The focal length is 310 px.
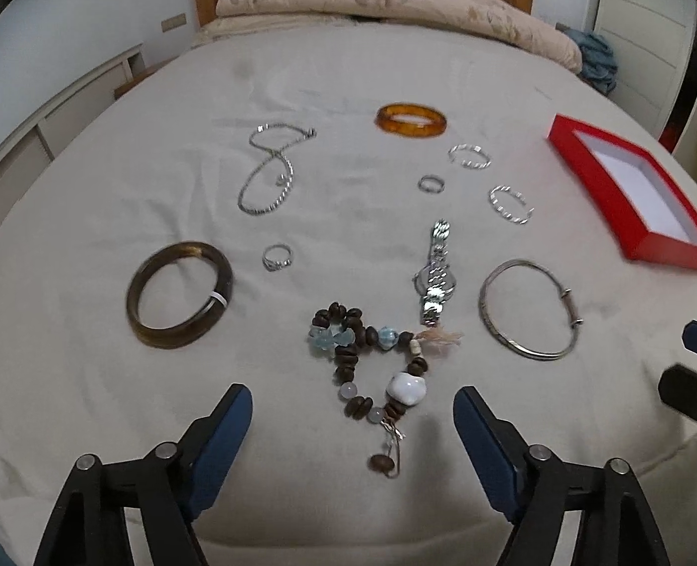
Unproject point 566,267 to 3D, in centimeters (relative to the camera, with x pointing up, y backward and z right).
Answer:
(1.4, -17.8, 15.4)

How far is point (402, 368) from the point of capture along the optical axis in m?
0.143

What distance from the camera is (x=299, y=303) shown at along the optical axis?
16.5 cm

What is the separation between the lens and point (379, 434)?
124mm

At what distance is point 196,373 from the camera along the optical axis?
0.142 metres

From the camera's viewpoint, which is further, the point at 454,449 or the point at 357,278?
the point at 357,278

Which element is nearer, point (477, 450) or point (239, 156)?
point (477, 450)

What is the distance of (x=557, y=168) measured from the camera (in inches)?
10.10

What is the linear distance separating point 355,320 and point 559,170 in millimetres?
281

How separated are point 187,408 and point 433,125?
1.029ft

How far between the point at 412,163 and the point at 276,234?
0.429 feet

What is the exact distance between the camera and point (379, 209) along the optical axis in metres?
0.208

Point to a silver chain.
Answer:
[268, 171]

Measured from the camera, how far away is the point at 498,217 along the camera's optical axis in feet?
0.670

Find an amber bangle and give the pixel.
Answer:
(410, 120)

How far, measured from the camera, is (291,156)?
0.829ft

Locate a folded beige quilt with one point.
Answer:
(386, 3)

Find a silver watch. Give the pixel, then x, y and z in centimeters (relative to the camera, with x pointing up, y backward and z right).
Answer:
(436,274), at (0.5, -17.4, 5.1)

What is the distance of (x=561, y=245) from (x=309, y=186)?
0.645 feet

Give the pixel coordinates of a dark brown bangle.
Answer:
[178,294]

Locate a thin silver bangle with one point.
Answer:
[527,309]

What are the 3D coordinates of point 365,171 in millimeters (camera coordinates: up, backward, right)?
(89, -234, 13)

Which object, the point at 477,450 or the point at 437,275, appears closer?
the point at 477,450
